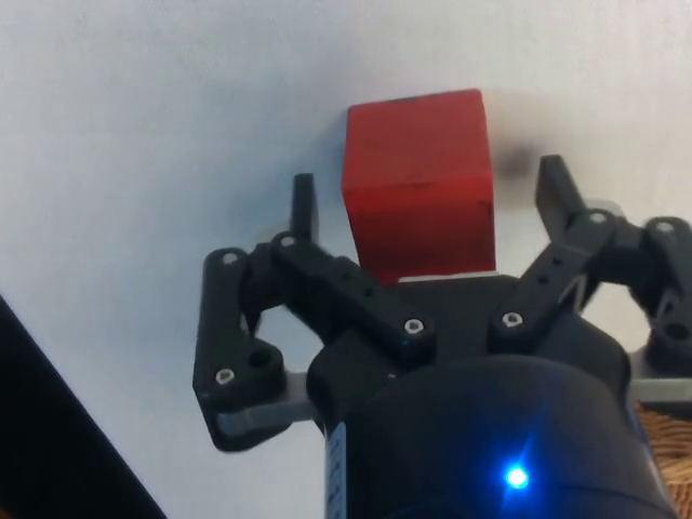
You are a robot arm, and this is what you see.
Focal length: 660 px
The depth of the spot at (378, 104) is 239mm.
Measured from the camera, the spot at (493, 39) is 223mm away.
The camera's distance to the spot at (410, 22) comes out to 220mm.
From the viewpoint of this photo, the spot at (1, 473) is 692mm away.
